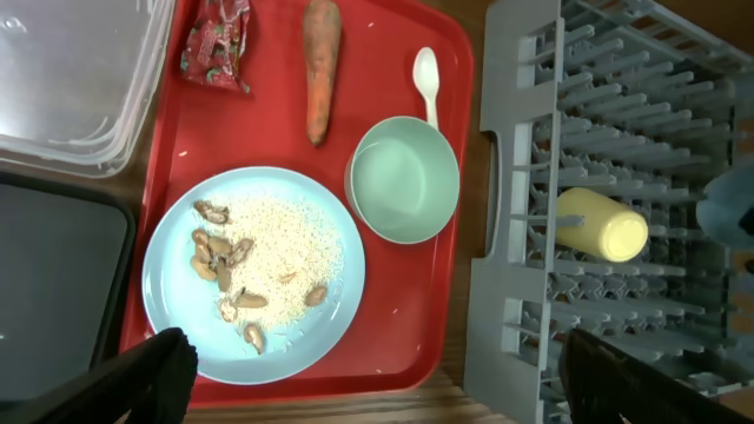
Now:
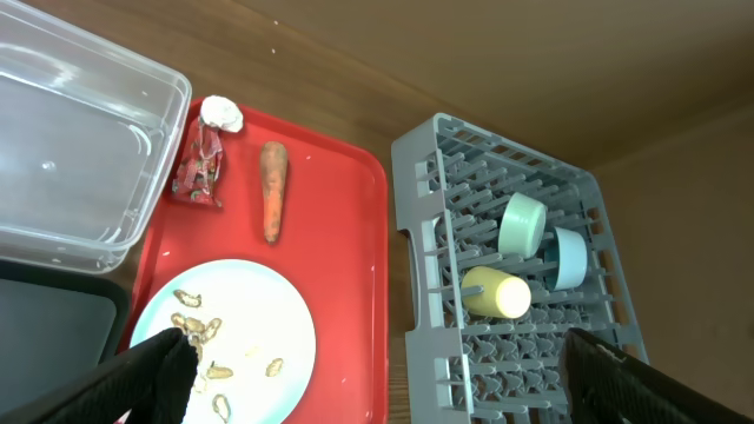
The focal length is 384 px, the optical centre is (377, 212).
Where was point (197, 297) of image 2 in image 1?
[223, 211]
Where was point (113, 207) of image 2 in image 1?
[109, 87]
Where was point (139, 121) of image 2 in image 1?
out of view
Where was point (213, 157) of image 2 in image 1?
[237, 19]
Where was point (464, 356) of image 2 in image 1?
[546, 304]
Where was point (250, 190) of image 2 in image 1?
[290, 69]
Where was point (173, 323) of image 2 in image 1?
[195, 242]
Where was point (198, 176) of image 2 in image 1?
[217, 47]
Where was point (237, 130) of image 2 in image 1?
out of view
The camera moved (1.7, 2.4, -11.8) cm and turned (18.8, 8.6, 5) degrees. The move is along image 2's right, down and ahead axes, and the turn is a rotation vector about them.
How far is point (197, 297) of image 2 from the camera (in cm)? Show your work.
In image 1: (223, 211)
Lens distortion: small
With the camera's turn undone = (223, 211) rotated by (-18.8, -8.6, -5) degrees = (145, 366)
Disparity in y = 366 - 297 = 69 px
Pixels from centre = 366 - 212 = 154 px
Depth = (focal length * move down - pixels from centre * move ahead) / disparity = (384 * 2.4 - 154 * (-11.8)) / 69 = (921.6 - (-1817.2)) / 69 = 2738.8 / 69 = 39.7 cm
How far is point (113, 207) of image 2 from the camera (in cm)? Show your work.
In image 1: (109, 87)
Lens distortion: small
With the camera's turn undone = (109, 87) rotated by (-18.8, -8.6, -5) degrees = (22, 238)
Disparity in x = 22 - 113 = -91 px
Pixels from centre = 22 - 377 = -355 px
Depth = (focal length * move right - pixels from centre * move ahead) / disparity = (384 * 1.7 - (-355) * (-11.8)) / (-91) = (652.8 - 4189) / (-91) = -3536.2 / (-91) = 38.9 cm
